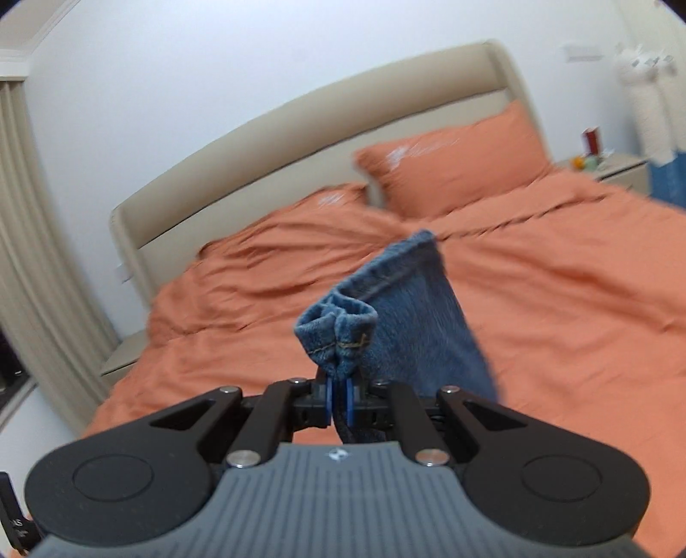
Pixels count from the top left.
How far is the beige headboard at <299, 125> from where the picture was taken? 110 cm
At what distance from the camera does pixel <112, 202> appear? 128 cm
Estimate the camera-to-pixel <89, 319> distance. 140 cm
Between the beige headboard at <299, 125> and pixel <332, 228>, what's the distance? 51 cm
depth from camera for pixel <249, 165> 116 cm
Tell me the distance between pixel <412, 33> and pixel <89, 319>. 214 cm
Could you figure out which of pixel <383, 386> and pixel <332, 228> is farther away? pixel <332, 228>
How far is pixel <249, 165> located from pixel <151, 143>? 53 cm
